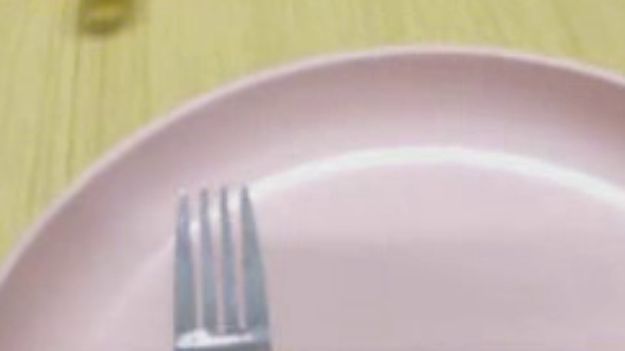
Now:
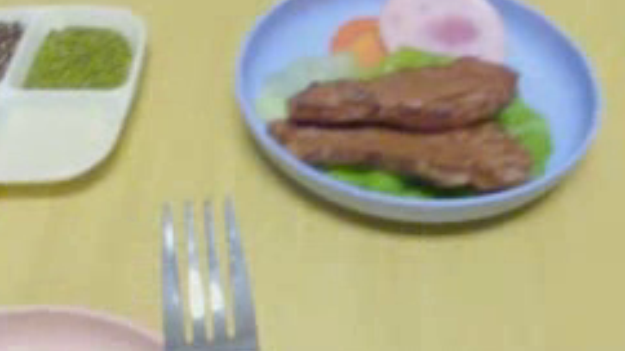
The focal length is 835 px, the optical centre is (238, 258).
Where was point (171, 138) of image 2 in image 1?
out of view
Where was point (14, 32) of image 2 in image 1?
out of view
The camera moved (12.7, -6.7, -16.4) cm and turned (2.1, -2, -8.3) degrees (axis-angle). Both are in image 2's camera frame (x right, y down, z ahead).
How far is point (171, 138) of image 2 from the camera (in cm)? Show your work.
Same point in image 1: out of view, so can't triangulate
Depth ≈ 45.7 cm
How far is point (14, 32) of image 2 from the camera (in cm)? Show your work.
Same point in image 1: out of view, so can't triangulate
Depth ≈ 50.1 cm
